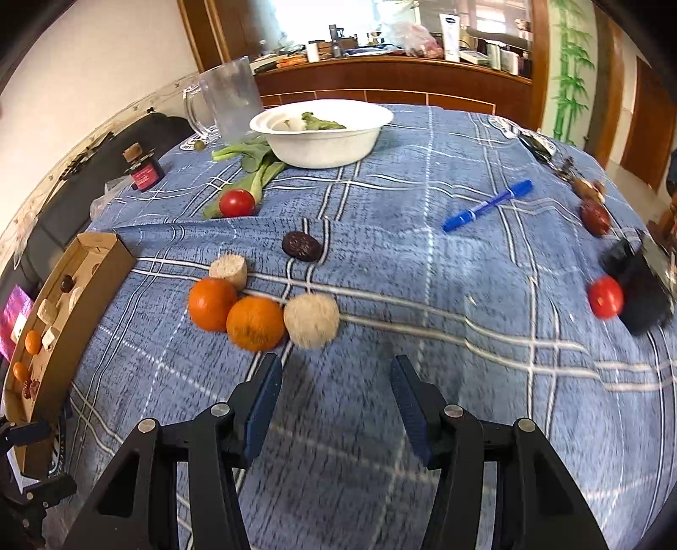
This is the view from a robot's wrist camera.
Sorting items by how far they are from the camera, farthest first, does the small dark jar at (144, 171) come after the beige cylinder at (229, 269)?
no

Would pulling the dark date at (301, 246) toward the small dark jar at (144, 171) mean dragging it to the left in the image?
yes

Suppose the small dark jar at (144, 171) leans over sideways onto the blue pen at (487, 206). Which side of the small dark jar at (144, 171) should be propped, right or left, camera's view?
right

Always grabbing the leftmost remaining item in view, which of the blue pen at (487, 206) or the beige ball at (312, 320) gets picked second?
the blue pen

